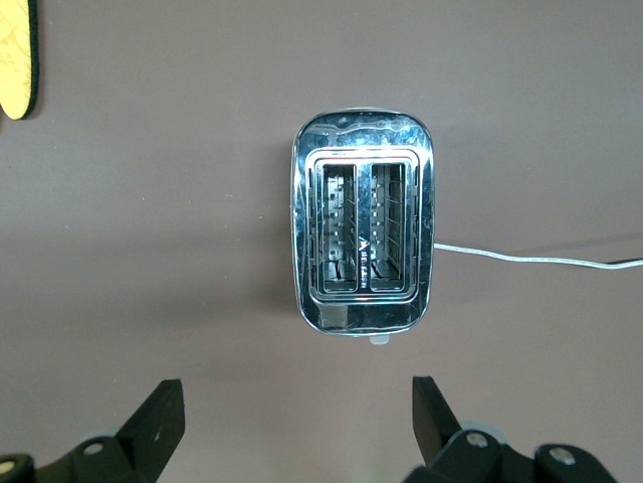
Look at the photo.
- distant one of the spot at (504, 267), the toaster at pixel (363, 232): the spot at (504, 267)
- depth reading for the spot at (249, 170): 59 centimetres
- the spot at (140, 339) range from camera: 63 centimetres
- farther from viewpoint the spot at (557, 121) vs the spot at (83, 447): the spot at (557, 121)
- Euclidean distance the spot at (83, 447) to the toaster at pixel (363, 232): 34 centimetres
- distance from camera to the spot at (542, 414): 65 centimetres
